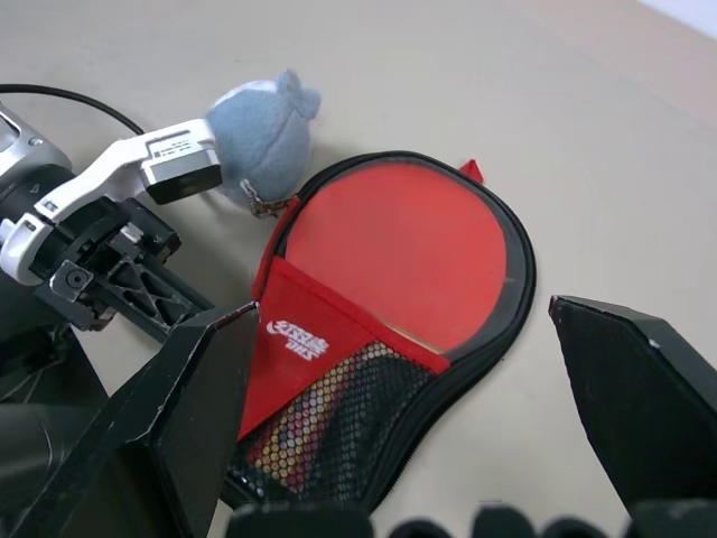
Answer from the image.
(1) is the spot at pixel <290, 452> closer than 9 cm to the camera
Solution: no
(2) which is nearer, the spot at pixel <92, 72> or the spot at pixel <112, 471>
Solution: spot at pixel <112, 471>
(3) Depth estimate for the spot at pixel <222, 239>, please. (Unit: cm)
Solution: 29.8
